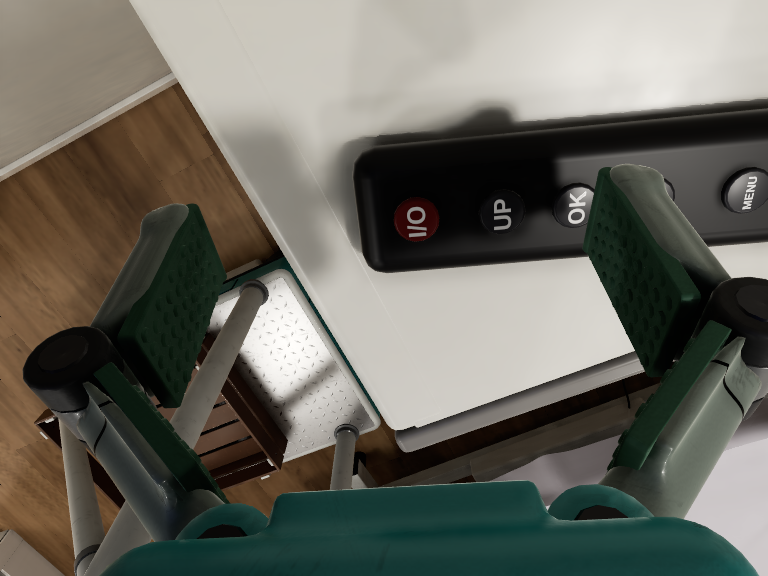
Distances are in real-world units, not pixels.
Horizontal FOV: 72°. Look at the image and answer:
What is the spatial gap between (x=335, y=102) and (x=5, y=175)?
62.15 inches

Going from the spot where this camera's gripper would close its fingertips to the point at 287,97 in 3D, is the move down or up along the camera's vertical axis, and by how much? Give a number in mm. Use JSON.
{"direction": "up", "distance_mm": 43}

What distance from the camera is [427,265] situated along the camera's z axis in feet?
0.561

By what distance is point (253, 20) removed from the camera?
0.509 ft

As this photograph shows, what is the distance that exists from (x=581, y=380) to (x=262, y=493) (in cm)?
203.5

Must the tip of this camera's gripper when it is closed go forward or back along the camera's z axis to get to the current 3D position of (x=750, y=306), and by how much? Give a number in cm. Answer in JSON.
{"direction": "back", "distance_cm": 4.8}

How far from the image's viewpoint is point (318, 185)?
0.581ft

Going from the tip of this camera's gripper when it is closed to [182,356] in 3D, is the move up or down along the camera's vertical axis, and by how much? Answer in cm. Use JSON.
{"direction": "down", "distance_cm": 3.2}

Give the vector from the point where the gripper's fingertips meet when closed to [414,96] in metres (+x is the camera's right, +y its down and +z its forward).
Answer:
(0.006, -0.043, 0.029)

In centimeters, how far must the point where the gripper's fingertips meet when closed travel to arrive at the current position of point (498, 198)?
3.8

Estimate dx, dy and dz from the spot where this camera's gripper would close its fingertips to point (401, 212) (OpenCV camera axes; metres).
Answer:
(0.002, -0.006, 0.023)

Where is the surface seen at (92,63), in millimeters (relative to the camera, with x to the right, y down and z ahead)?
(-390, -300, 703)

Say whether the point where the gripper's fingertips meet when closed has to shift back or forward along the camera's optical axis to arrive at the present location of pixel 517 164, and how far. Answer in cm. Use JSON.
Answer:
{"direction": "forward", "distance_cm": 2.0}

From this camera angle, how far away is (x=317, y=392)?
4.916ft

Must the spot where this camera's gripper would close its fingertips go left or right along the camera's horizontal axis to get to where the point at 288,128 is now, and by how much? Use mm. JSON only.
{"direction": "left", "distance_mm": 34}

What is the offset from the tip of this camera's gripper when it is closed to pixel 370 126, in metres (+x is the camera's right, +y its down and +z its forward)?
(-0.008, -0.035, 0.033)

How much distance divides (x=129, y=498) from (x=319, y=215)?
0.115 meters

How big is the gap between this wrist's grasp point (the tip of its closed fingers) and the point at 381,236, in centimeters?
3.1

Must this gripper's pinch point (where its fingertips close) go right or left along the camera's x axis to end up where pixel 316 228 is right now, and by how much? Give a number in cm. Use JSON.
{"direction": "left", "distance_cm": 2.7}

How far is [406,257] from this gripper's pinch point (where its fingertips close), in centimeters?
3.4
